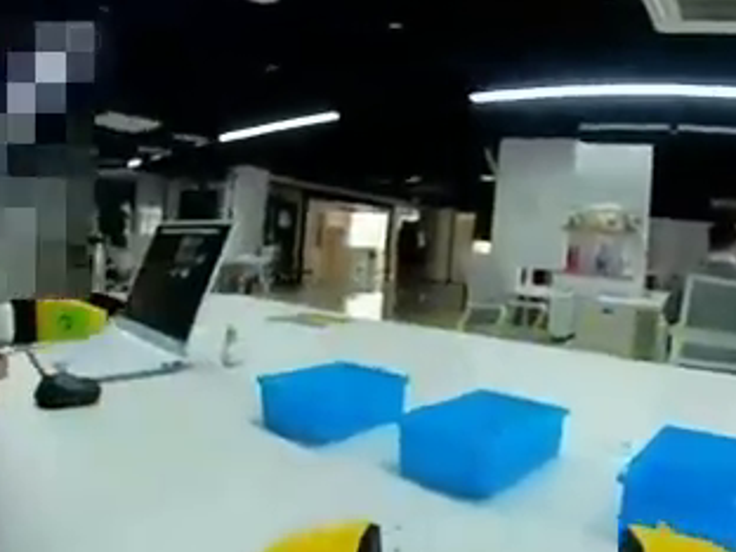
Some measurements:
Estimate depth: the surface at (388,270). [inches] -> ~178.7 in
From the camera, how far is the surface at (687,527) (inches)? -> ~10.9 in
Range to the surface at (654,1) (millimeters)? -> ~2014 mm
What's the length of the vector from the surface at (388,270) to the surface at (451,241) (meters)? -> ~0.633 m
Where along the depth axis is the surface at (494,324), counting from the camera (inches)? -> ~118.4 in
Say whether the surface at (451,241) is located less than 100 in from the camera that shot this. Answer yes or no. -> No
